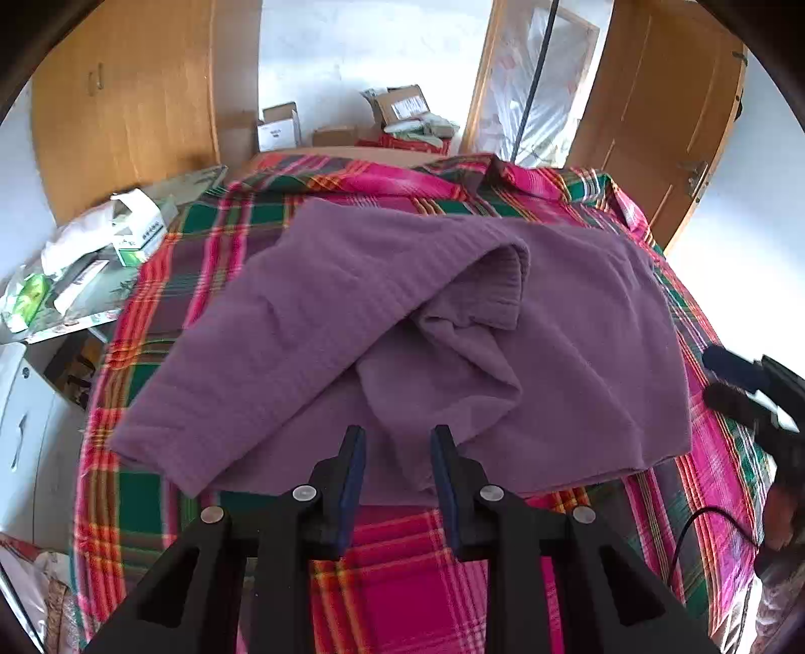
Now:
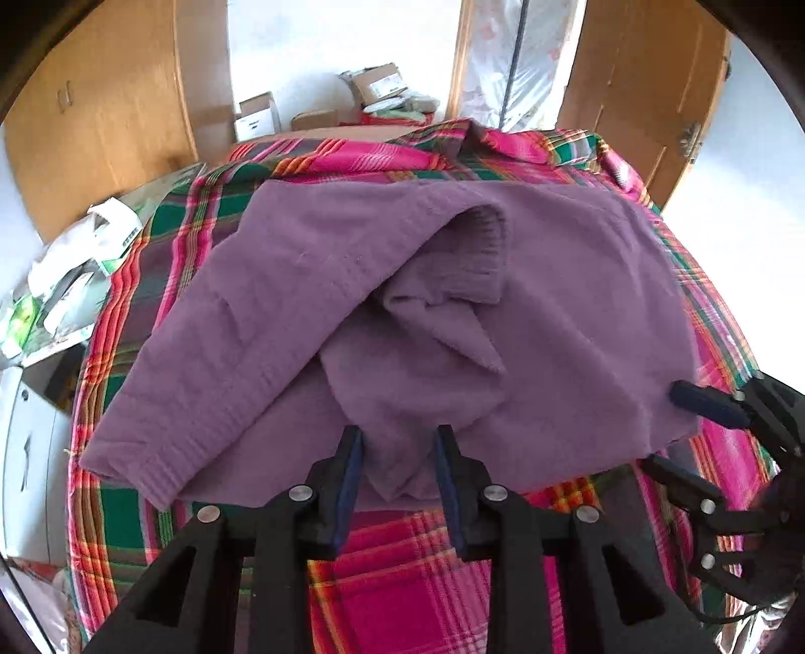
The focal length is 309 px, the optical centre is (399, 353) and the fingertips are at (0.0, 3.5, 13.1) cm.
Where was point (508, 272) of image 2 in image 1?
[523, 303]
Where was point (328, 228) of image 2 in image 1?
[370, 250]
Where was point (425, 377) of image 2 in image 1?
[449, 388]
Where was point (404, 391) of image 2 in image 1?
[430, 399]
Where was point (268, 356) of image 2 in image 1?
[309, 360]
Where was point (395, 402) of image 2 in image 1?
[422, 409]
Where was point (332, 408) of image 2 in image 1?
[365, 411]
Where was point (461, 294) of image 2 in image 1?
[483, 319]
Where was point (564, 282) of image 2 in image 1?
[570, 313]
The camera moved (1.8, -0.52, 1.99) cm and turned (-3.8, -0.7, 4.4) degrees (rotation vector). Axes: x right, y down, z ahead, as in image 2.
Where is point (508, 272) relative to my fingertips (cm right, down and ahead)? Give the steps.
Same point in image 1: (523, 303)
Lens distortion: too large to triangulate
Depth ~ 15.7 cm
Right of the camera ~ 5.9 cm
Down from the camera ~ -4.4 cm
Offset = (right, down, depth) - fingertips = (5.9, -4.4, 15.7) - (0.0, 3.5, 13.1) = (5.9, -7.9, 2.6) cm
Would the fingertips close on that exact spot? no
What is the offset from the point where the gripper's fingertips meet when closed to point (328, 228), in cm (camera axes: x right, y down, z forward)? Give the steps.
Same point in image 1: (370, 250)
Lens distortion: too large to triangulate
Depth ~ 14.4 cm
Right of the camera ~ -3.6 cm
Down from the camera ~ -6.3 cm
Offset = (right, down, depth) - fingertips = (-3.6, -6.3, 14.4) - (0.0, 3.5, 13.1) = (-3.6, -9.8, 1.3) cm
Would the fingertips close on that exact spot? no
